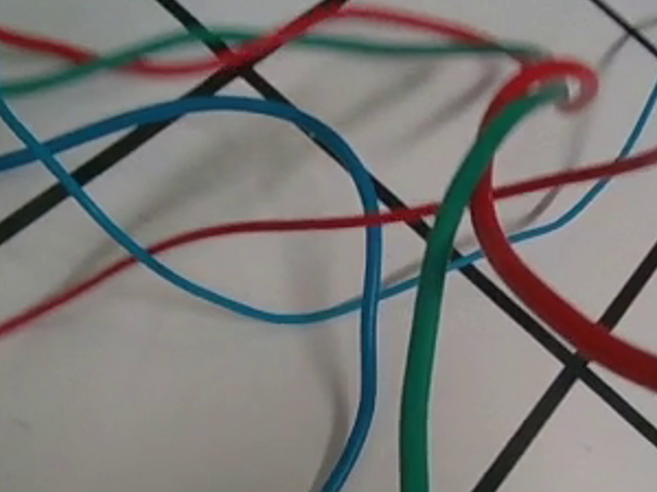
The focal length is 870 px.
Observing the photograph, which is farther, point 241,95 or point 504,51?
point 504,51

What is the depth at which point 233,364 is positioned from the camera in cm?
16.5

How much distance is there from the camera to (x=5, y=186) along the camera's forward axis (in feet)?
0.561

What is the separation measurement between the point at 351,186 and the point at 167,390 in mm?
61

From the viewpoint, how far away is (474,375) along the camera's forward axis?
17.7 cm

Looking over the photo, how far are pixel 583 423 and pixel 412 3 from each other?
0.373 feet

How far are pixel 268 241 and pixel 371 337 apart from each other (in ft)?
0.095

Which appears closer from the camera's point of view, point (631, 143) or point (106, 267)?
point (106, 267)

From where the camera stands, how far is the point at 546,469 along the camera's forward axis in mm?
170

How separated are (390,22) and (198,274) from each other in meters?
0.086

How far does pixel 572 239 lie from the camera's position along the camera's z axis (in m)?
0.200

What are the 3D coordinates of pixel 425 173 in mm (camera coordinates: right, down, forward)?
(22, -16, 198)

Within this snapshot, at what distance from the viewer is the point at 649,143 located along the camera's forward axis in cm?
22.2

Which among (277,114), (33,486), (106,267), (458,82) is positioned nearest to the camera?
(33,486)

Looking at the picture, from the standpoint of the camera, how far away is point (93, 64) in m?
0.189

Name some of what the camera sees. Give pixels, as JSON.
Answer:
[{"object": "green cable", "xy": [419, 431]}]

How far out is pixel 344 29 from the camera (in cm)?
21.2

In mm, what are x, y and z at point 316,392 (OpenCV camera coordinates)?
(-2, 28, 166)
